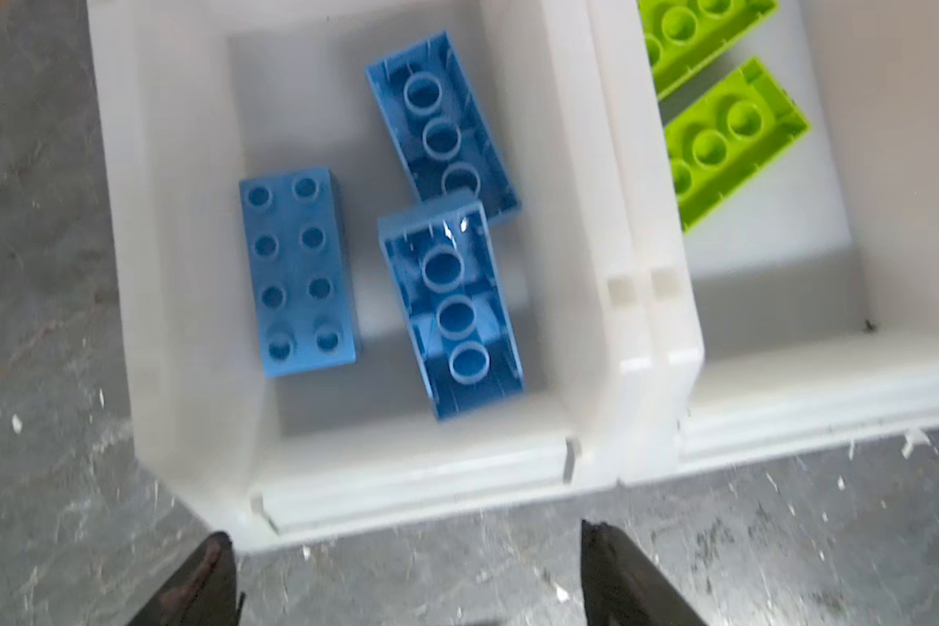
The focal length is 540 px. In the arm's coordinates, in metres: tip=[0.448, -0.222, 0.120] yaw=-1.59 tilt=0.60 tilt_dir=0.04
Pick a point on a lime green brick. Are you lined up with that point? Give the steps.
Lime green brick: at (712, 2)
Where the gripper would land if it went straight down: (419, 482)
Error right in the image ≈ 0.107 m
Error up in the image ≈ 0.151 m
Image right, in the arm's axes = (cos(yaw), sin(yaw)) = (cos(-1.59), sin(-1.59)) = (-0.019, -1.000)
Image up, in the arm's axes = (-sin(yaw), cos(yaw)) = (1.000, -0.019)
Move = error right × image right + error up × image up = 0.107 × (-0.019, -1.000) + 0.151 × (1.000, -0.019) = (0.149, -0.110) m
Target = tip + move = (0.448, -0.222) + (0.149, -0.110) = (0.597, -0.332) m
Length of the move = √(0.149² + (-0.110)²) = 0.185 m
Lined up (within 0.02 m)? 0.185 ≥ 0.02, so no
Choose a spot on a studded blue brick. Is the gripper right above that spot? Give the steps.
Studded blue brick: at (439, 255)
Where the gripper would land if it went straight down: (419, 482)
Error right in the image ≈ 0.007 m
Error up in the image ≈ 0.061 m
Image right, in the arm's axes = (cos(yaw), sin(yaw)) = (cos(-1.59), sin(-1.59)) = (-0.019, -1.000)
Image up, in the arm's axes = (-sin(yaw), cos(yaw)) = (1.000, -0.019)
Move = error right × image right + error up × image up = 0.007 × (-0.019, -1.000) + 0.061 × (1.000, -0.019) = (0.061, -0.008) m
Target = tip + move = (0.448, -0.222) + (0.061, -0.008) = (0.509, -0.230) m
Length of the move = √(0.061² + (-0.008)²) = 0.062 m
Lined up (within 0.02 m)? 0.062 ≥ 0.02, so no
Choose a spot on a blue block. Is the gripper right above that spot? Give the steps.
Blue block: at (428, 105)
Where the gripper would land if it went straight down: (419, 482)
Error right in the image ≈ 0.004 m
Error up in the image ≈ 0.114 m
Image right, in the arm's axes = (cos(yaw), sin(yaw)) = (cos(-1.59), sin(-1.59)) = (-0.019, -1.000)
Image up, in the arm's axes = (-sin(yaw), cos(yaw)) = (1.000, -0.019)
Move = error right × image right + error up × image up = 0.004 × (-0.019, -1.000) + 0.114 × (1.000, -0.019) = (0.114, -0.006) m
Target = tip + move = (0.448, -0.222) + (0.114, -0.006) = (0.562, -0.228) m
Length of the move = √(0.114² + (-0.006)²) = 0.114 m
Lined up (within 0.02 m)? 0.114 ≥ 0.02, so no
